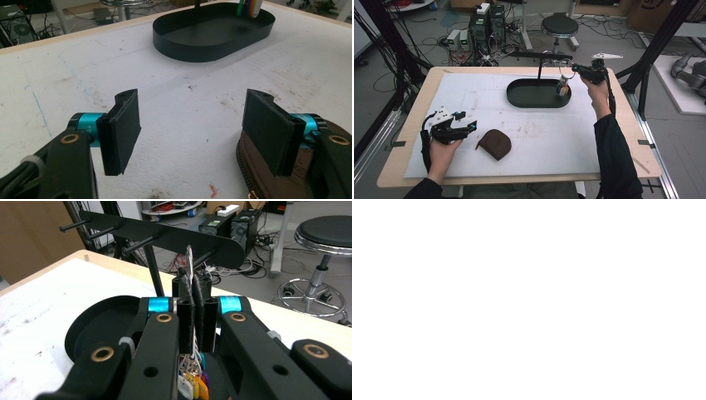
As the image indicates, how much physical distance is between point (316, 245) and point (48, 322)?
0.951 m

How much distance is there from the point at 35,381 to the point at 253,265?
159.6cm

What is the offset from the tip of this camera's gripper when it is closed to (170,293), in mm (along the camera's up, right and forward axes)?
(22, -21, 294)

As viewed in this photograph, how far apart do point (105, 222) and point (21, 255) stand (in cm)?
174.5

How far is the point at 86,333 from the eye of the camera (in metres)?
0.341

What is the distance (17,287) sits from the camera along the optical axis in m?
0.548

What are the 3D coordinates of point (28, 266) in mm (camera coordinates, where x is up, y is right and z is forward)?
(294, -1265, 1538)

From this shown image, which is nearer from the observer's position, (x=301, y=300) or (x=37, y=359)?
(x=37, y=359)

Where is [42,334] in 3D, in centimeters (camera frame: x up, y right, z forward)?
(-7.0, -26.6, 35.8)

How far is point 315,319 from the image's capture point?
31.4 cm

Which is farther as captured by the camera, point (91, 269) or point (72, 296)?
point (91, 269)

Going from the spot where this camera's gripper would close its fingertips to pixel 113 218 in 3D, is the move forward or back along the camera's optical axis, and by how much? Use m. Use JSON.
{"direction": "forward", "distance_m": 0.101}

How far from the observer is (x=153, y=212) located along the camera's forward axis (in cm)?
266.1

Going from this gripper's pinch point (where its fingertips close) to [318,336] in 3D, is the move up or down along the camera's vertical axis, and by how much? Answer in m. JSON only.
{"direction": "down", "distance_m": 0.050}

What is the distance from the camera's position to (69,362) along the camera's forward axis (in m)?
0.300

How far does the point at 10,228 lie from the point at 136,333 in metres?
1.879

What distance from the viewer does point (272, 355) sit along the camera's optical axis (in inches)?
2.16

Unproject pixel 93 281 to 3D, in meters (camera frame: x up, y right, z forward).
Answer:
(0.049, -0.220, 0.481)

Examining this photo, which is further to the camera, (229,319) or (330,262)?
(330,262)

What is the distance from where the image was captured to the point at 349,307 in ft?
3.483

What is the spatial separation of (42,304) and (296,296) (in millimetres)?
1283

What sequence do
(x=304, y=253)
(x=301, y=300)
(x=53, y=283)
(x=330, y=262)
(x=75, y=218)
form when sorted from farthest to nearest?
(x=75, y=218) > (x=304, y=253) > (x=330, y=262) > (x=301, y=300) > (x=53, y=283)

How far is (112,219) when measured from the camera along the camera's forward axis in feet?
0.710

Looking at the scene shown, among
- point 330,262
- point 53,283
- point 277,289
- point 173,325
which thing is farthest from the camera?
point 330,262

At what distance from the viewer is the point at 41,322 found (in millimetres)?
387

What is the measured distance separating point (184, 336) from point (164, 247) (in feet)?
0.386

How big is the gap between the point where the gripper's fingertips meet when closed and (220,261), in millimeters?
57
